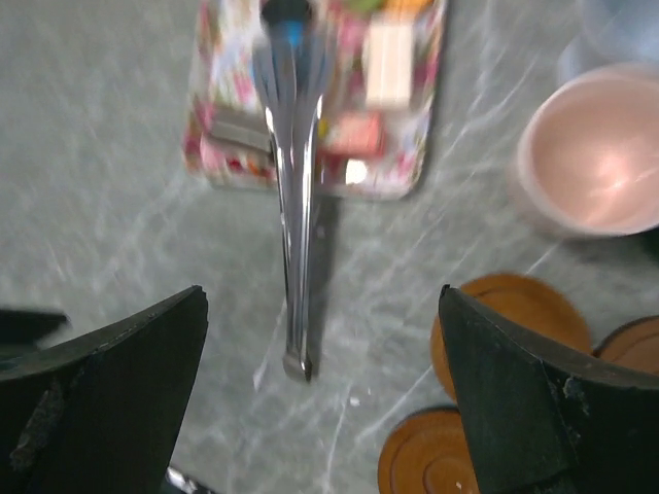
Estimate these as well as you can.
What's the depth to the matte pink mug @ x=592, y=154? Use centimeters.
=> ~26.9 cm
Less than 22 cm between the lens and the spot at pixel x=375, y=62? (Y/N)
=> N
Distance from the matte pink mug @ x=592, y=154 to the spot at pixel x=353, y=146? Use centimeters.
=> ~16.3 cm
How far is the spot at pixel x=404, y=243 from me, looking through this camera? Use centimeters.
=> ~32.5 cm
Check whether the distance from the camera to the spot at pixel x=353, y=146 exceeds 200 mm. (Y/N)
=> Y
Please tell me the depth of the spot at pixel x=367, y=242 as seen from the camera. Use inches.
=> ~13.1 in
